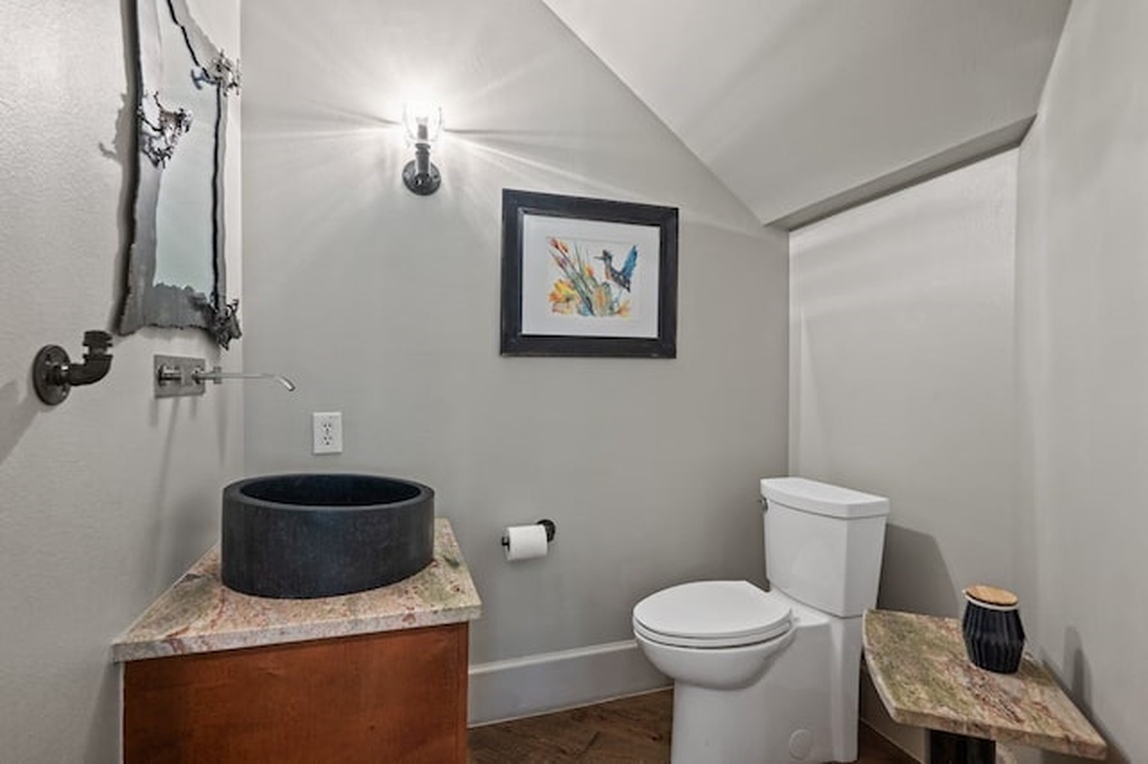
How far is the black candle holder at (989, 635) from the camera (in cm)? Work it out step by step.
Endpoints: (993, 586), (993, 672)
Physical size ≈ 17.8 cm
Size in the image = 672 - 586 = 86 px
Focal length ≈ 580 px
Depth = focal length * physical size / size in the image = 580 * 17.8 / 86 = 120.0 cm
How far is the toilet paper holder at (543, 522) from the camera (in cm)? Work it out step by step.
Endpoints: (502, 538), (556, 530)
Physical size ≈ 19.4 cm
Size in the image = sqrt((556 - 502)^2 + (538 - 530)^2) = 55 px
Depth = focal length * physical size / size in the image = 580 * 19.4 / 55 = 204.6 cm
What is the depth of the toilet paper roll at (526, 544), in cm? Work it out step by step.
Endpoints: (506, 542), (547, 542)
Physical size ≈ 14.0 cm
Size in the image = 547 - 506 = 41 px
Depth = focal length * physical size / size in the image = 580 * 14.0 / 41 = 198.0 cm
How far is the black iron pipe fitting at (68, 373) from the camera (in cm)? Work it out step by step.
Endpoints: (31, 383), (112, 354)
Physical size ≈ 11.3 cm
Size in the image = sqrt((112 - 31)^2 + (383 - 354)^2) = 86 px
Depth = focal length * physical size / size in the image = 580 * 11.3 / 86 = 76.2 cm
